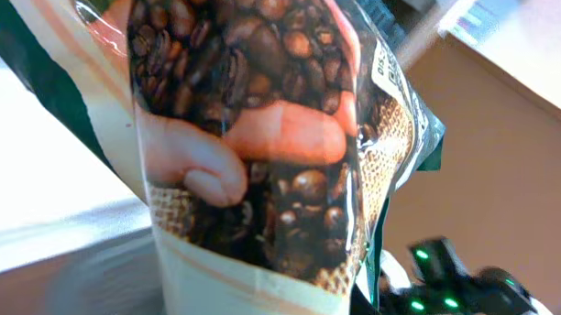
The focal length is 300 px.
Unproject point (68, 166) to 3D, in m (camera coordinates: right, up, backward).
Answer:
(-0.296, -0.012, -0.412)

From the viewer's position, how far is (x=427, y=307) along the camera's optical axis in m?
0.49

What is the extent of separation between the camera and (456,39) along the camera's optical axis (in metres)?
1.10

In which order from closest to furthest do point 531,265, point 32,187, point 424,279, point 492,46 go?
point 32,187 → point 424,279 → point 531,265 → point 492,46

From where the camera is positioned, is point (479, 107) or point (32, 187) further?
point (479, 107)

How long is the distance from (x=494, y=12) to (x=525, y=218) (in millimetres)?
716

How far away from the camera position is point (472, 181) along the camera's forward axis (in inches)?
40.95

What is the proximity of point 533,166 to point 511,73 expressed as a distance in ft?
1.05

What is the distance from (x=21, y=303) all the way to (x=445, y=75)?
51.42 inches

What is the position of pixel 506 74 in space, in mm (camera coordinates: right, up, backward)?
(771, 283, -1002)

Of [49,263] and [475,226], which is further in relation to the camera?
[475,226]

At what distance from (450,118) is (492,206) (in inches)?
13.28

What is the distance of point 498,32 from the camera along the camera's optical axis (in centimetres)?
103.1

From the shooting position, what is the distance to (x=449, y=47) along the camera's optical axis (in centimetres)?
110.9

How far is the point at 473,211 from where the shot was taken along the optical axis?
40.51 inches

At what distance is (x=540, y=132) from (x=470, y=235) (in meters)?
0.40

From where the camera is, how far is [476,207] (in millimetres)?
1025

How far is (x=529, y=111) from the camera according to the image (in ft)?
3.16

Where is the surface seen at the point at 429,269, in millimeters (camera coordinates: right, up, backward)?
(250, -188, -497)

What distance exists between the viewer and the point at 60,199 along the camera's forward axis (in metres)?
0.44

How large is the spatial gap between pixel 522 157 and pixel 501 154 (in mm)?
57

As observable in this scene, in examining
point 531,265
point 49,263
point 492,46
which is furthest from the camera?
point 492,46
